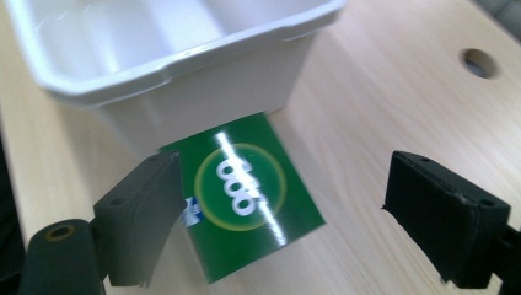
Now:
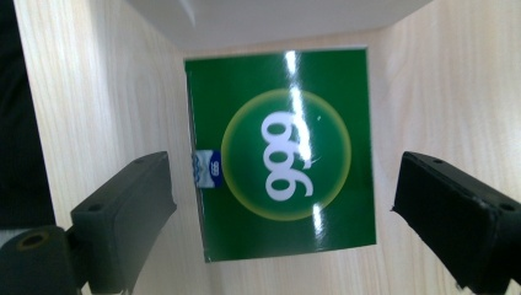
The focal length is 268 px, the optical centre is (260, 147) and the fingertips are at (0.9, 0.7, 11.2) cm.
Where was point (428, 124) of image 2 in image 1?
[341, 156]
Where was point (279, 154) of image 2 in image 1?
[236, 184]
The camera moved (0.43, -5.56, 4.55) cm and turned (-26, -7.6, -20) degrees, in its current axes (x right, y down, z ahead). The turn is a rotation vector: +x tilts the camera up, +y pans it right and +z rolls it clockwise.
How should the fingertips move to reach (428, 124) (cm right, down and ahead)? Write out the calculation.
Same point in image 1: (341, 156)
Lens distortion: small
Corrected for the turn = (341, 156) rotated by (26, 7.6, 20) degrees = (402, 66)
Disparity in y = 66 − 124 = -58 px
Pixels from centre = 66 − 147 = -81 px
Depth = (focal length × move down − pixels from centre × move ahead) ÷ disparity = (268 × (-5.56) − (-81) × 4.55) ÷ (-58) = (-1490.08 − (-368.55)) ÷ (-58) = -1121.53 ÷ (-58) = 19.3 cm
Right of the camera = (x − centre x) × depth ÷ focal length = (428 − 260) × 19.3 ÷ 268 = 12.1 cm
Down from the camera = (y − centre y) × depth ÷ focal length = (124 − 147) × 19.3 ÷ 268 = -1.7 cm
From the fingertips = (right, down, depth) − fingertips = (12.1, -1.7, 19.3) − (0.9, 0.7, 11.2) = (11.2, -2.4, 8.1) cm
Between the fingers? no
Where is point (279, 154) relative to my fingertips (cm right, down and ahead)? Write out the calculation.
Same point in image 1: (236, 184)
Lens distortion: small
Corrected for the turn = (236, 184) rotated by (26, 7.6, 20) degrees = (282, 57)
Disparity in y = 57 − 154 = -97 px
Pixels from centre = 57 − 147 = -90 px
Depth = (focal length × move down − pixels from centre × move ahead) ÷ disparity = (268 × (-5.56) − (-90) × 4.55) ÷ (-97) = (-1490.08 − (-409.5)) ÷ (-97) = -1080.58 ÷ (-97) = 11.1 cm
Right of the camera = (x − centre x) × depth ÷ focal length = (279 − 260) × 11.1 ÷ 268 = 0.8 cm
Down from the camera = (y − centre y) × depth ÷ focal length = (154 − 147) × 11.1 ÷ 268 = 0.3 cm
From the fingertips = (right, down, depth) − fingertips = (0.8, 0.3, 11.1) − (0.9, 0.7, 11.2) = (-0.1, -0.4, -0.1) cm
Between the fingers? yes
